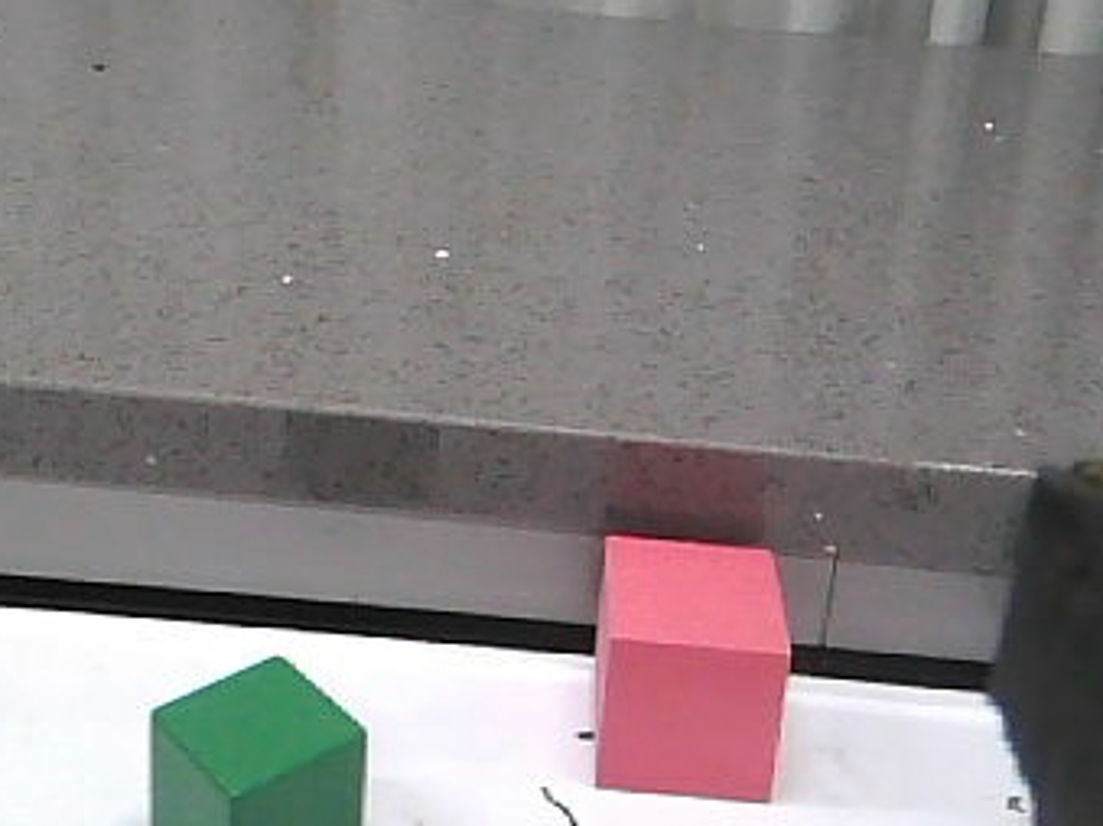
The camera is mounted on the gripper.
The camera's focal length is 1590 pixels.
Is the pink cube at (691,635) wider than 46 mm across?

yes

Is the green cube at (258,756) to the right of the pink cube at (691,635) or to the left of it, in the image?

left

